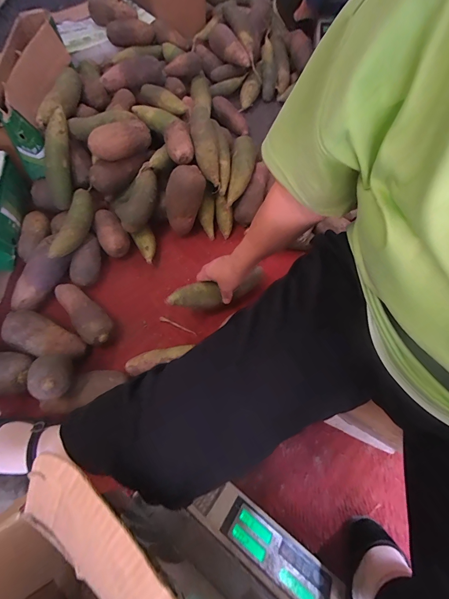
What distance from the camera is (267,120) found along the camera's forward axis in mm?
1110

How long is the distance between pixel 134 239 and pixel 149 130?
27.4 cm

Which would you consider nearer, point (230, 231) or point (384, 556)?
point (384, 556)

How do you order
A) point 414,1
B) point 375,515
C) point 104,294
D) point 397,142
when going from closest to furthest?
point 414,1 < point 397,142 < point 375,515 < point 104,294

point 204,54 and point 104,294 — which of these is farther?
point 204,54

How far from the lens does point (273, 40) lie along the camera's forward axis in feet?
3.593

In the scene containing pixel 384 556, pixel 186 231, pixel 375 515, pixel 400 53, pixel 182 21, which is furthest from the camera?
pixel 182 21

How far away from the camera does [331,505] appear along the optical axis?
1.857 feet

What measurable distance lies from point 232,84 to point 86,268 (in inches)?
32.50

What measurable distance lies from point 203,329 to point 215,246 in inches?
8.83

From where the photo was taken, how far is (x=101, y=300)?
27.55 inches

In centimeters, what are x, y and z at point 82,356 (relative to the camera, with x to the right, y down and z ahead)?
(-28.9, 11.6, 63.5)

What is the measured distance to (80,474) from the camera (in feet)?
0.605

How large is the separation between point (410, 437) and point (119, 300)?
587 millimetres

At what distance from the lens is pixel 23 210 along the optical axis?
79.3 cm

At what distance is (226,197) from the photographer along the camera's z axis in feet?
2.558

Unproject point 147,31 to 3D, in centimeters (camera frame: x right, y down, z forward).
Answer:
(-26.3, -90.5, 107.2)

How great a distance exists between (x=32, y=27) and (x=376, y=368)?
3.704 ft

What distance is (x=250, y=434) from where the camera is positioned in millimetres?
273

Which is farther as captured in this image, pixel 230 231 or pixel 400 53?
pixel 230 231

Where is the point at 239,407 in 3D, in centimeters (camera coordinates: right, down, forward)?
(1.2, 9.1, 27.1)

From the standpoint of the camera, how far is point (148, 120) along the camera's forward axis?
0.826 m

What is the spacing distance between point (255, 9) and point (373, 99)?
4.216ft
